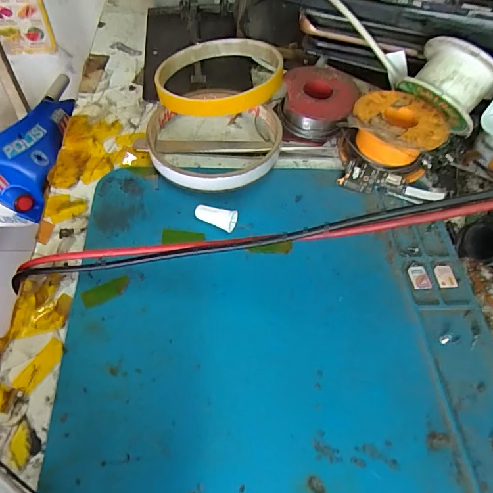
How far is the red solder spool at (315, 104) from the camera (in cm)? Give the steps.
Edge pixels: (283, 97), (358, 97)
Physical span ≈ 4.9 cm
Span in the image = 358 − 283 = 75 px
Focal length ≈ 390 px
Depth = focal length × physical span / span in the image = 390 × 4.9 / 75 = 25.5 cm
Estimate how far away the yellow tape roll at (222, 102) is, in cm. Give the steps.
Edge pixels: (154, 84), (282, 70)
Physical span ≈ 8.4 cm
Span in the image = √((282 − 154)² + (84 − 70)²) = 129 px
Depth = focal length × physical span / span in the image = 390 × 8.4 / 129 = 25.4 cm
